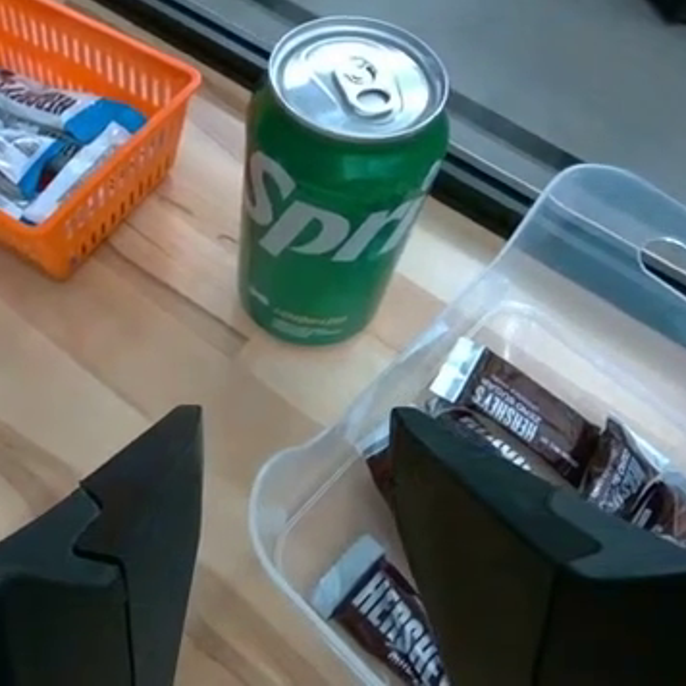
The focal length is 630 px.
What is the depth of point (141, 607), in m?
0.066
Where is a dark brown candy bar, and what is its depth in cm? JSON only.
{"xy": [478, 384], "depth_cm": 25.7}
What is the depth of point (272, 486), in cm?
25.0
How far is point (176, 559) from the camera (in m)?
0.083
